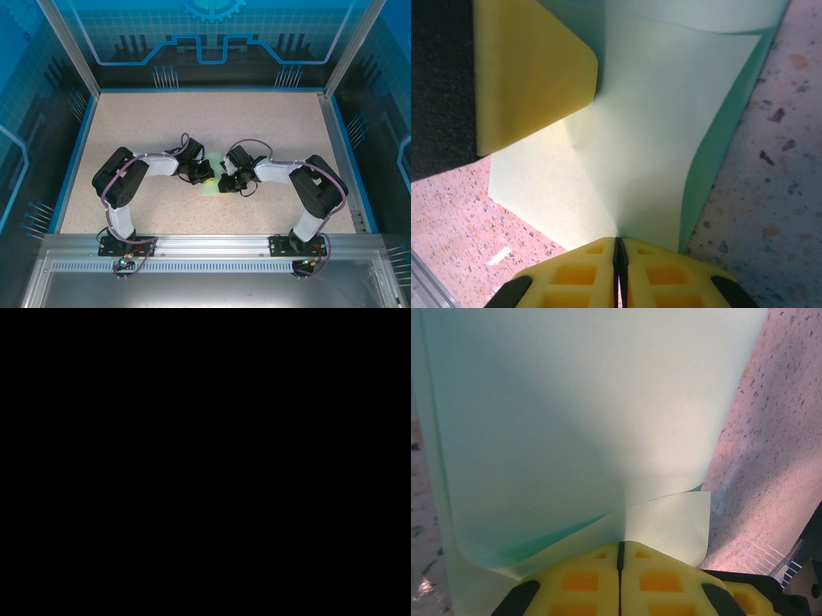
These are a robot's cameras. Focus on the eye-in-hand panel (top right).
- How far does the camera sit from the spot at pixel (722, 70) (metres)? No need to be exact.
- 0.06 m
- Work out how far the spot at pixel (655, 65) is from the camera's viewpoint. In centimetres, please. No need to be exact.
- 7 cm
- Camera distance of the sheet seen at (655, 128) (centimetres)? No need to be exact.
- 7 cm
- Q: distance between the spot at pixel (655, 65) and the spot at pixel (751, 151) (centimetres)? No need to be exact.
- 3 cm
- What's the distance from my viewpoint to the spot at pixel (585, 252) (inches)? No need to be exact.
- 3 in
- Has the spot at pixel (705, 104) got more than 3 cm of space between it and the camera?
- Yes
